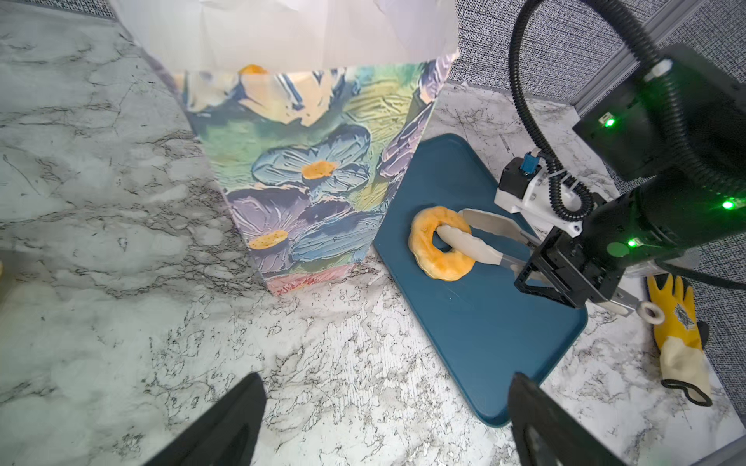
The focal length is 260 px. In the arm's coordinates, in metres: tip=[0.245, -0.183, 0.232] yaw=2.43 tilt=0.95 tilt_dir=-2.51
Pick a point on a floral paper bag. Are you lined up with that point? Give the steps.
Floral paper bag: pixel (309, 138)
Where the gripper would land, going straight down: (321, 377)
Error right in the picture ≈ -0.036 m
Error up in the picture ≈ 0.091 m
Picture right, in the arm's axes = (cos(yaw), sin(yaw)) = (cos(2.43), sin(2.43)) = (-0.757, 0.653)
Picture up, in the arm's axes = (-sin(yaw), cos(yaw)) = (-0.653, -0.757)
Move = error right * picture right + error up * picture up = -0.036 * (-0.757, 0.653) + 0.091 * (-0.653, -0.757) = (-0.032, -0.092) m
Goal = tip + move = (0.245, -0.183) + (-0.032, -0.092) = (0.213, -0.275) m
Length of the move = sqrt((-0.032)^2 + (-0.092)^2) = 0.097 m
Lined up (within 0.02 m)? 0.097 >= 0.02, so no
